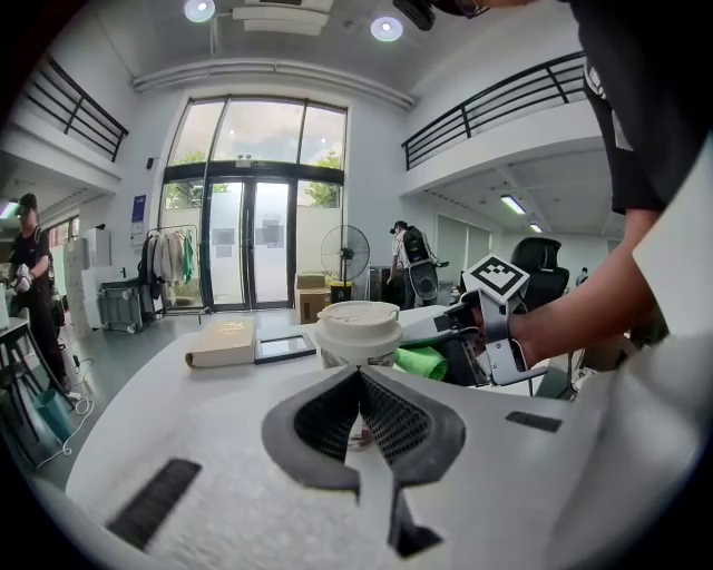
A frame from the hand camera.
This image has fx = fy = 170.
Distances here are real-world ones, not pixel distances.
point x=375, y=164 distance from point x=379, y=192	62.5 centimetres
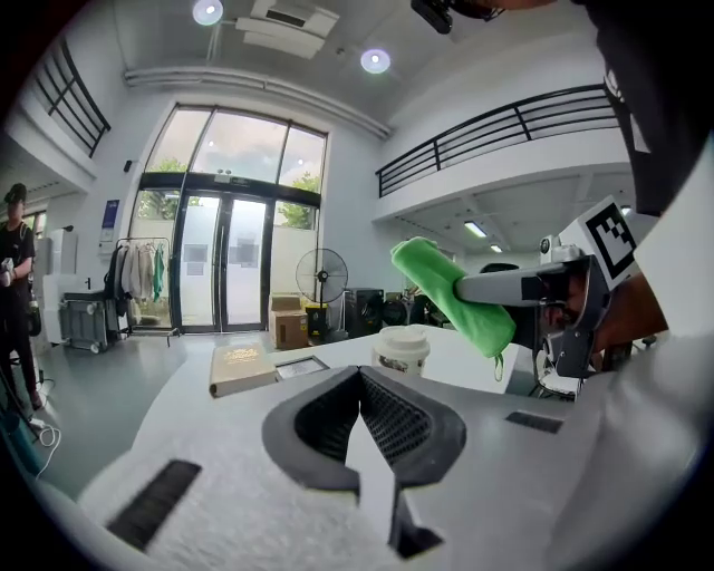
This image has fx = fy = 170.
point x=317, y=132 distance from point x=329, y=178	148.2 centimetres
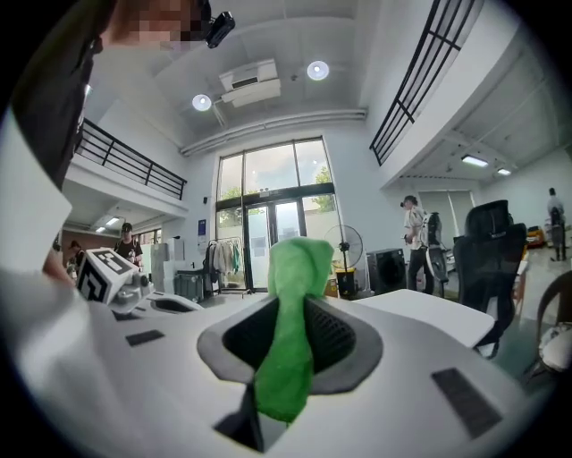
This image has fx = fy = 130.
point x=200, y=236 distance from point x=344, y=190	418.9 centimetres
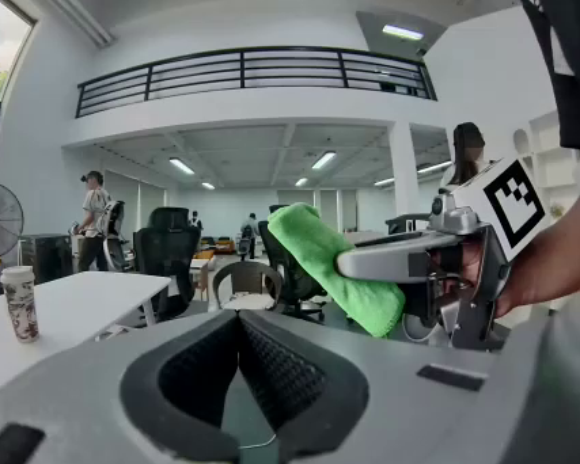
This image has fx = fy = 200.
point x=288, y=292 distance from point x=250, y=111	218.4 centimetres
